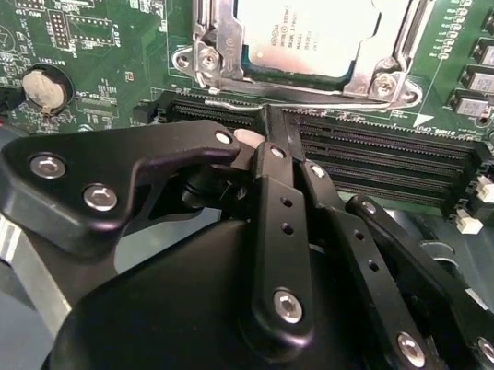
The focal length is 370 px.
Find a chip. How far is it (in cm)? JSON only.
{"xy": [307, 22], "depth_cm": 13.0}
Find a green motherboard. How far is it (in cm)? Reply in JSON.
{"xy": [91, 4], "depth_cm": 14.7}
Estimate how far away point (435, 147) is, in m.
0.158
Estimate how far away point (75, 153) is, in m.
0.077
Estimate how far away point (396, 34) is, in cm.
13.0
